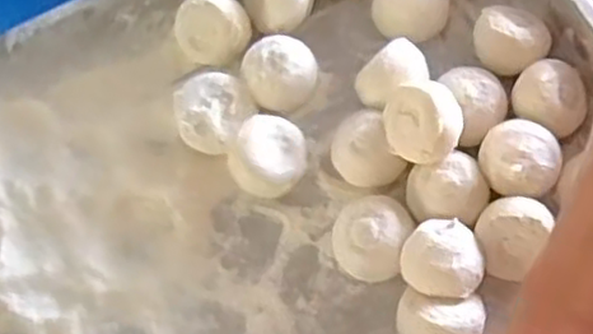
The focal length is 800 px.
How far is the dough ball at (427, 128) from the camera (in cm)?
45.5
